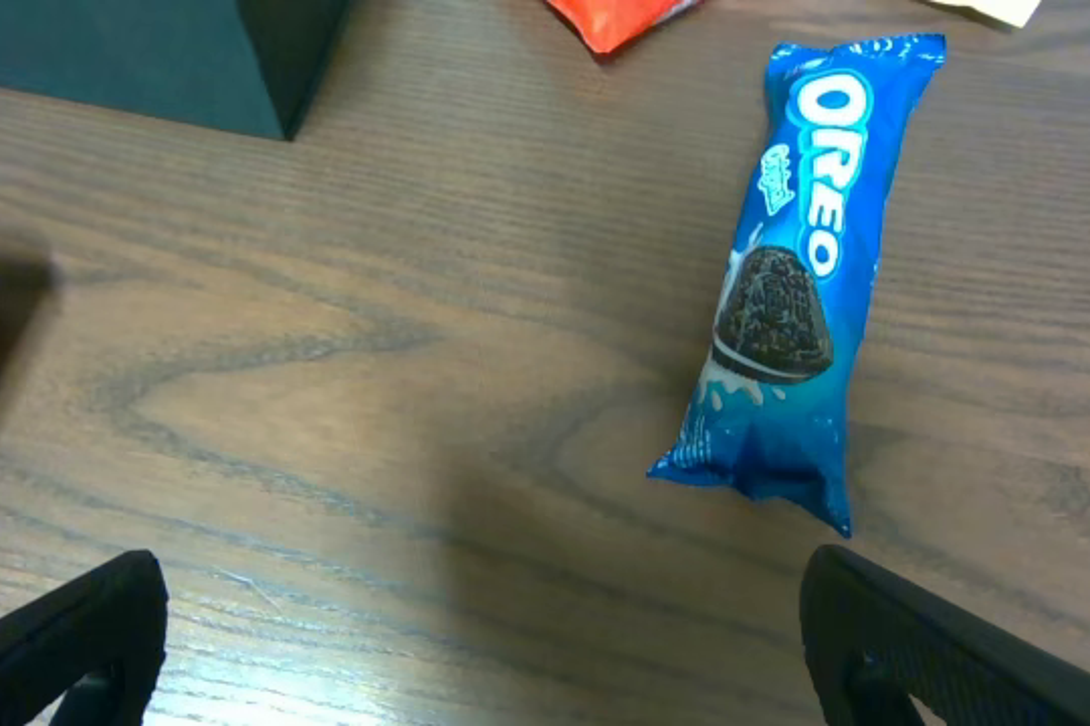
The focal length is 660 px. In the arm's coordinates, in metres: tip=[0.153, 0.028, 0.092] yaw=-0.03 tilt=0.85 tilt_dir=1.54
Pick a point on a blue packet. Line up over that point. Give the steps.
Blue packet: at (764, 432)
Where the gripper would land: (471, 628)
Error right in the picture: about 0.079 m
Error up in the picture: about 0.048 m
Picture right, in the arm's axes = (cos(yaw), sin(yaw)) = (cos(-0.03), sin(-0.03)) = (1.000, -0.030)
Picture up, in the arm's axes = (-sin(yaw), cos(yaw)) = (0.030, 1.000)
Move = error right * picture right + error up * picture up = 0.079 * (1.000, -0.030) + 0.048 * (0.030, 1.000) = (0.080, 0.046) m
New position = tip + move = (0.153, 0.028) + (0.080, 0.046) = (0.233, 0.074) m
Distance to move = sqrt(0.080^2 + 0.046^2) = 0.092 m
Lined up before the move (within 0.02 m)? 0.092 >= 0.02, so no
